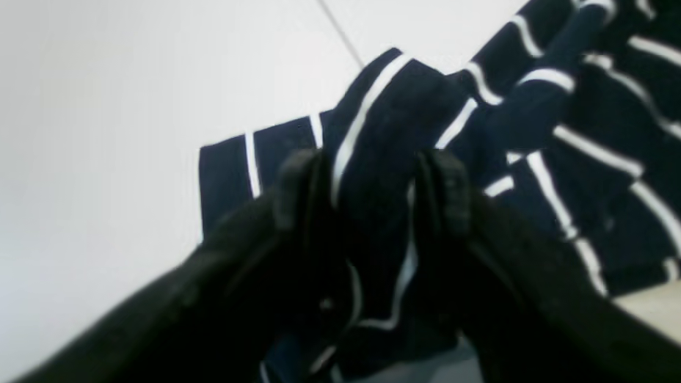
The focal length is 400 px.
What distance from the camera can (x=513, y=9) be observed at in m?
0.17

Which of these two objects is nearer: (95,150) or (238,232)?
(238,232)

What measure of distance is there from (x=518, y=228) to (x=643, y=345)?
29 millimetres

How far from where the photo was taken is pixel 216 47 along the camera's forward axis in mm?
190

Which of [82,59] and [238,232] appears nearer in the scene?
[238,232]

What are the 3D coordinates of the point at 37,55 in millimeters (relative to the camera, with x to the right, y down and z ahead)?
(-145, -65, 207)

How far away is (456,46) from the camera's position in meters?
0.17

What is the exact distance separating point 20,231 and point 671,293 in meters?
0.29

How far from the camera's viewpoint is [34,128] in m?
0.20

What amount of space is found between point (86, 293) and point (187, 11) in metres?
0.14

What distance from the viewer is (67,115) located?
201 mm

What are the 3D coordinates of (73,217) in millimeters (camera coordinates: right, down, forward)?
(-123, 12, 195)

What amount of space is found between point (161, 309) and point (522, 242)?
0.06 metres

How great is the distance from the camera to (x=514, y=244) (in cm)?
7.0

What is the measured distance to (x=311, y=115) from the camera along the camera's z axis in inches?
6.97

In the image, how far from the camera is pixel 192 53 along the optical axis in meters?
0.19

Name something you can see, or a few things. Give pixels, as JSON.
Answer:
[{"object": "t-shirt", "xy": [632, 122]}]

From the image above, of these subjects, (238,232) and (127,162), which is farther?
(127,162)
